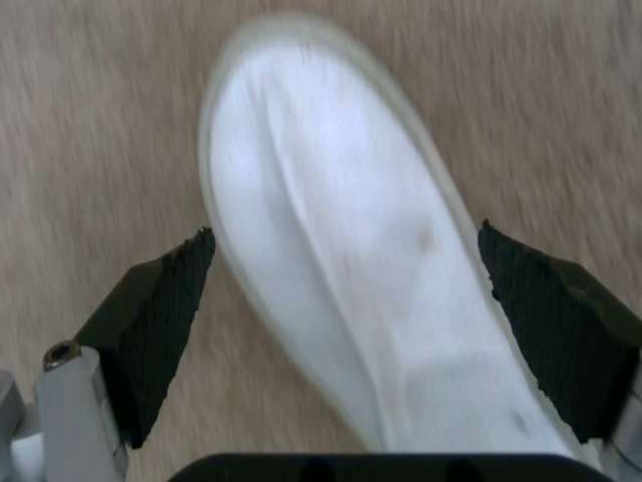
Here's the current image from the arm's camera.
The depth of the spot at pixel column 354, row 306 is 0.177 m.
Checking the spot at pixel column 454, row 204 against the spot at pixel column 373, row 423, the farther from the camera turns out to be the spot at pixel column 373, row 423.
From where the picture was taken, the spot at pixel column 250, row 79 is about 0.164 m away.
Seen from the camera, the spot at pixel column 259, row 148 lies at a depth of 0.169 m.
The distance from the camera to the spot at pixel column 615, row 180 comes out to 0.137 m.
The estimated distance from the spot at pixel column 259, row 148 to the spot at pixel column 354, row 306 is 0.080 m.
